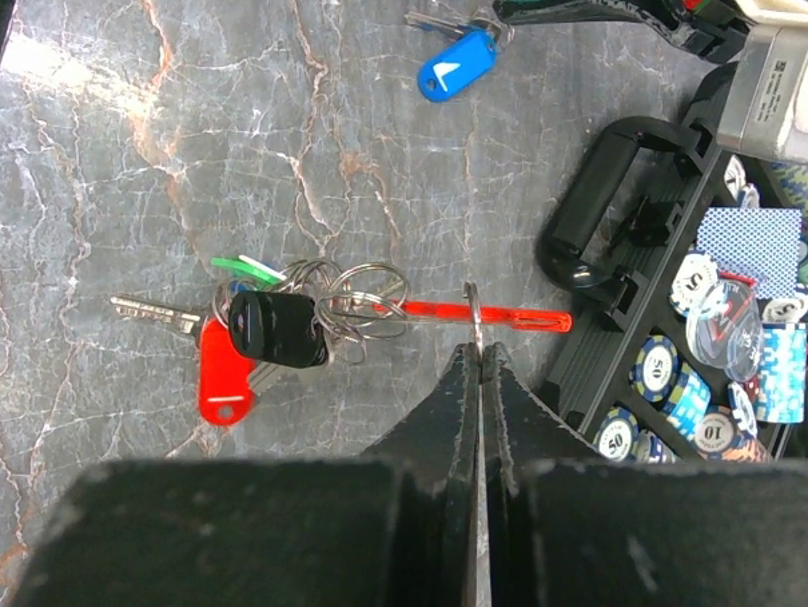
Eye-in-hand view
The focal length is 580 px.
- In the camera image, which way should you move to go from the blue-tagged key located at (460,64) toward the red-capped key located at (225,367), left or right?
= left
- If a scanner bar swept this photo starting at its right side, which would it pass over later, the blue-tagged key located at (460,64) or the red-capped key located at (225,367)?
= the red-capped key
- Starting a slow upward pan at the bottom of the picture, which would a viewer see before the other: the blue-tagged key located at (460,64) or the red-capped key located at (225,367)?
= the red-capped key
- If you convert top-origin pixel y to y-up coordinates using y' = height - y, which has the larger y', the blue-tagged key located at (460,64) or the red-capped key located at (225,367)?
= the blue-tagged key
